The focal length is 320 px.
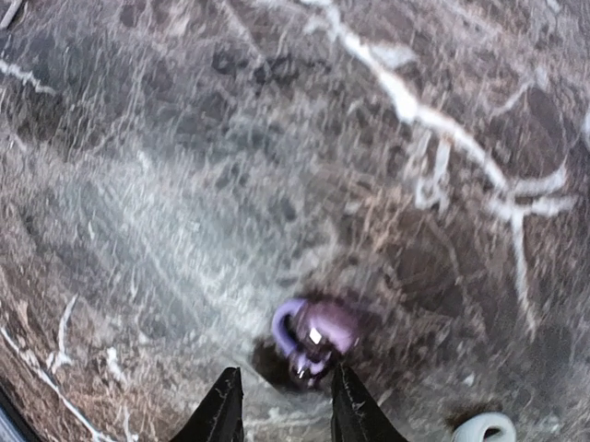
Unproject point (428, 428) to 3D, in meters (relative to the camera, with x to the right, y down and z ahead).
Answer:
(0.053, 0.077, 0.093)

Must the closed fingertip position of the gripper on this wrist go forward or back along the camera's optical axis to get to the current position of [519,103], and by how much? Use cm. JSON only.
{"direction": "back", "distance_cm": 1.9}

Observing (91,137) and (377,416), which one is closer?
(377,416)

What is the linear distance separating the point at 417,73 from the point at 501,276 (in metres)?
0.067

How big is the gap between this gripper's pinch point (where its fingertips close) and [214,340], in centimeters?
3.1

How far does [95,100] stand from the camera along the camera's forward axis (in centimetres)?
10.7

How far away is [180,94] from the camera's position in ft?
0.323

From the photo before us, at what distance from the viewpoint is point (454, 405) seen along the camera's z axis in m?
0.089

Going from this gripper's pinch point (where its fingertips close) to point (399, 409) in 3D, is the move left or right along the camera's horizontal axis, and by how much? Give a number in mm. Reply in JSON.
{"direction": "right", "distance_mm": 40}

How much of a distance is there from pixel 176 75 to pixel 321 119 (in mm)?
54

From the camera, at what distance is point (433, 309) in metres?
0.088

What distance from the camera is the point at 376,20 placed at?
8.1cm

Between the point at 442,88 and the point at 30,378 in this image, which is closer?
the point at 442,88

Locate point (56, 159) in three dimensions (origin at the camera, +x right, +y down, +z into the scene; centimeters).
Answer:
(-10.5, -2.8, 11.6)

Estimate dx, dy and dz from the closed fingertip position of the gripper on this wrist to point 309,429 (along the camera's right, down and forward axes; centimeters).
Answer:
(0.8, 2.8, 0.9)

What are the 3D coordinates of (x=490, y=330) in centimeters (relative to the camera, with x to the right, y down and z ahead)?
(6.7, 3.5, 8.4)

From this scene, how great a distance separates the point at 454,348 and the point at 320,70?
0.321 feet

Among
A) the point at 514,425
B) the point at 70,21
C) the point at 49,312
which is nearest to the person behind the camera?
the point at 514,425

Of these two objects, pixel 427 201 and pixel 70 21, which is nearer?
pixel 427 201

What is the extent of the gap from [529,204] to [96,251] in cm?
16.0

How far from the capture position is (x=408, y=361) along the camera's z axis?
9.2 centimetres

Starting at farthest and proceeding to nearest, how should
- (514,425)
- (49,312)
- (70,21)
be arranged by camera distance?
(49,312) → (70,21) → (514,425)

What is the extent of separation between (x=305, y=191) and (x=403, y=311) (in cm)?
4.8

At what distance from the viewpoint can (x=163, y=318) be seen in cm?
11.1

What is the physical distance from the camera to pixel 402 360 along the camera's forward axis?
0.092 metres

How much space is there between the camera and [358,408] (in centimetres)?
6.8
